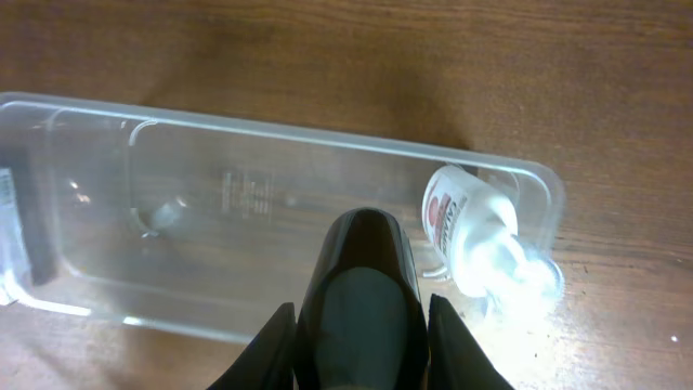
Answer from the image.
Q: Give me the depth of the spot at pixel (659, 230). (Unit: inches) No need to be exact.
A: 11 in, roughly.
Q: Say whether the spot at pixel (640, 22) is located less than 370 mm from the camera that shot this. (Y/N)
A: Y
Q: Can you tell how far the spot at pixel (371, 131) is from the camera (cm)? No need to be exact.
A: 28 cm or so.
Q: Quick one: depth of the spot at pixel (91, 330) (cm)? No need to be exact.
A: That's 35 cm.
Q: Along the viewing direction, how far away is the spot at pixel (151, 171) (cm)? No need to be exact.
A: Its depth is about 30 cm.
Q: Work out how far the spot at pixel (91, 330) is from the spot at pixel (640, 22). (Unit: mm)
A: ~538 mm
